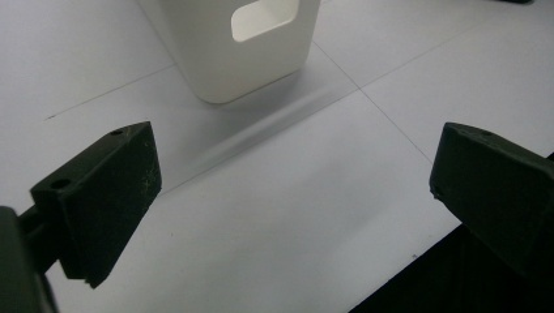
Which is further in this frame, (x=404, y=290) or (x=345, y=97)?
(x=345, y=97)

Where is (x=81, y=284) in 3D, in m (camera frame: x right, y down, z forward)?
(-0.100, 0.066, 0.144)

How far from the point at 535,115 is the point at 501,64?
0.048 meters

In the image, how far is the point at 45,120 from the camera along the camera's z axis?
19.1 centimetres

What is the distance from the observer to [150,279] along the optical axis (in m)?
0.146

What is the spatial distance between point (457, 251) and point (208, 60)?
0.567 feet

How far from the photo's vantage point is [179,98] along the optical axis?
201 millimetres

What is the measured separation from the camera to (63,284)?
14.1cm

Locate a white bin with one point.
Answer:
(241, 54)

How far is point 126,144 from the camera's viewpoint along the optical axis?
75mm

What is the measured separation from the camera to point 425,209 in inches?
6.53

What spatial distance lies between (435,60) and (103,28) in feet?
0.885

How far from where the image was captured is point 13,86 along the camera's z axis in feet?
0.668

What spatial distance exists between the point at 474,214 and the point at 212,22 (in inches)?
5.10

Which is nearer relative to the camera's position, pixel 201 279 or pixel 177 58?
pixel 201 279

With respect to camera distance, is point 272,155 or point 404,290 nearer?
point 404,290

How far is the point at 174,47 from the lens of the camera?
0.529ft

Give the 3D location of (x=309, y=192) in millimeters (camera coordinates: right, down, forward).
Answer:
(19, 21, 170)
